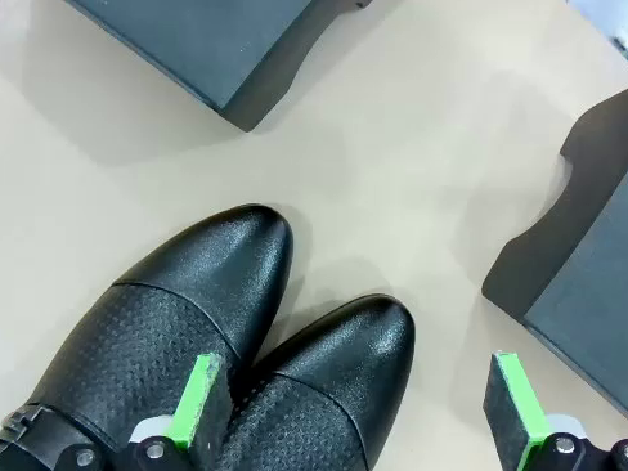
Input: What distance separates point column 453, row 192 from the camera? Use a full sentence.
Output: The range from the camera to point column 453, row 192 is 28.1 cm.
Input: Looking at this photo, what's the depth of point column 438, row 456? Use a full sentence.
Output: Measured from the camera, point column 438, row 456 is 25.6 cm away.
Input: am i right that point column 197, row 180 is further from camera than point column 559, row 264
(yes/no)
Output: yes
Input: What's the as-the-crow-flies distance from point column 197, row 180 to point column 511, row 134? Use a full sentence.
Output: Point column 197, row 180 and point column 511, row 134 are 20.7 cm apart.
